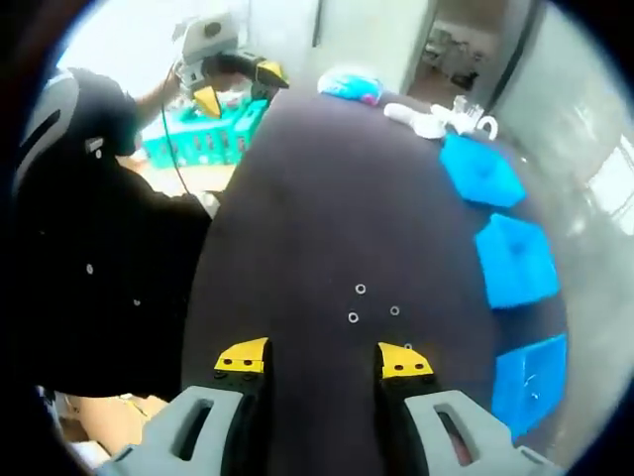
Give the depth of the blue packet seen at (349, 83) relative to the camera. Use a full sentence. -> The blue packet seen at (349, 83) is at a depth of 36.3 cm.
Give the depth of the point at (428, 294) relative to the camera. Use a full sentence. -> The point at (428, 294) is at a depth of 20.6 cm.
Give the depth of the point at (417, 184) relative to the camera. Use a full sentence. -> The point at (417, 184) is at a depth of 28.2 cm.
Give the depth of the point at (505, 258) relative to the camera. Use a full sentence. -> The point at (505, 258) is at a depth of 18.9 cm.
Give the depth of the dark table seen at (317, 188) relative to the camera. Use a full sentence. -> The dark table seen at (317, 188) is at a depth of 25.3 cm.
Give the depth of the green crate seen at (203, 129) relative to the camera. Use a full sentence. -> The green crate seen at (203, 129) is at a depth of 97.2 cm.
